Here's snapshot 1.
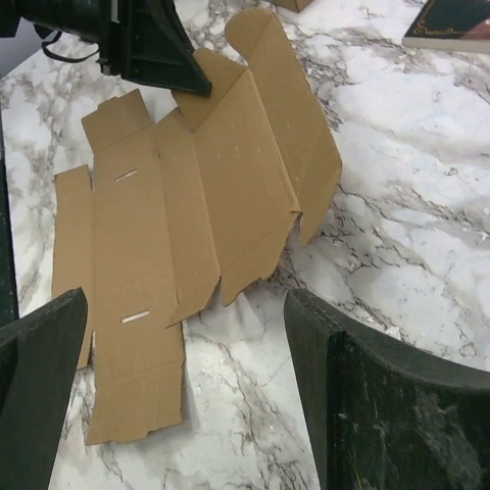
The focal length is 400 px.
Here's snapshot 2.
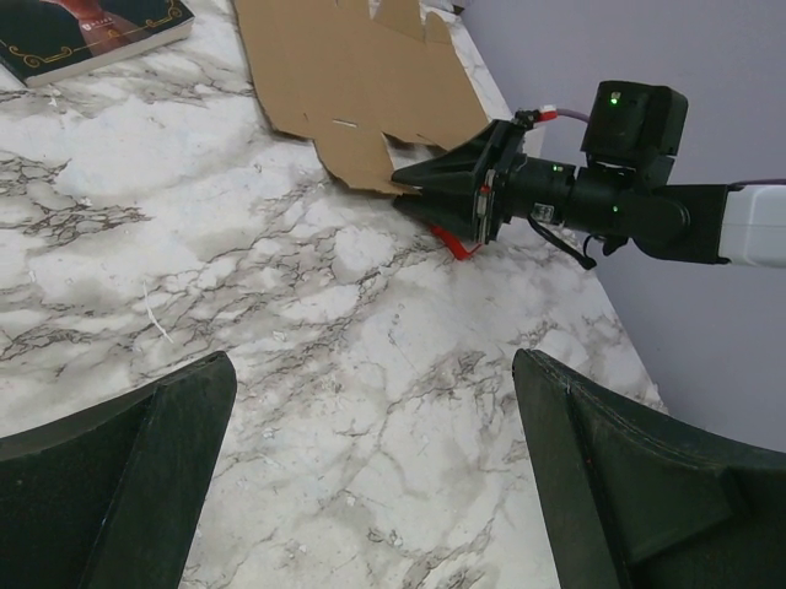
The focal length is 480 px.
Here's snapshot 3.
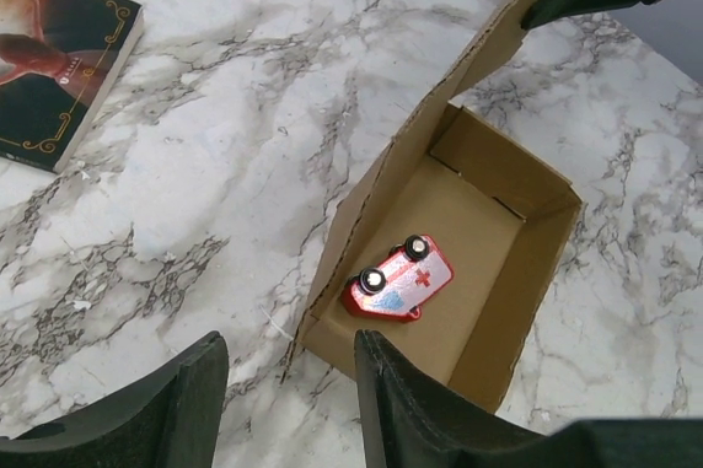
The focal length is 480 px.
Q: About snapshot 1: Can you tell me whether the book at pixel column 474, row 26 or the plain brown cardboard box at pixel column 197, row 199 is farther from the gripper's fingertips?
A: the book
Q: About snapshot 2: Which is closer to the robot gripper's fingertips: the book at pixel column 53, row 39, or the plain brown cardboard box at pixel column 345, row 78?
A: the book
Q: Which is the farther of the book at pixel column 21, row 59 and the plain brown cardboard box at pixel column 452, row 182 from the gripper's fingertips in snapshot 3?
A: the book
